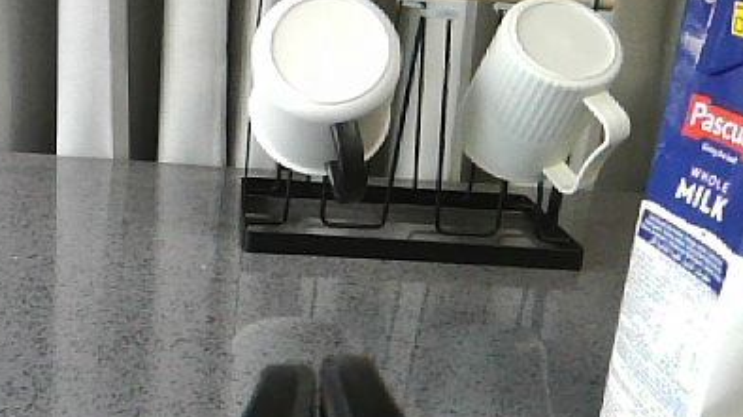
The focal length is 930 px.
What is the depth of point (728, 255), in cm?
31.2
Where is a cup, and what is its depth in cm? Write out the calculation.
Position in the image: (553, 57)
Edge pixels: (512, 182), (597, 13)
Size in the image = √((597 - 512)² + (182 - 13)²) = 189 px
Actual size ≈ 11.5 cm
Distance = focal length × actual size / size in the image = 930 × 11.5 / 189 = 56.6 cm
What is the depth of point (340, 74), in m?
0.517
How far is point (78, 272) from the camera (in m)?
0.523
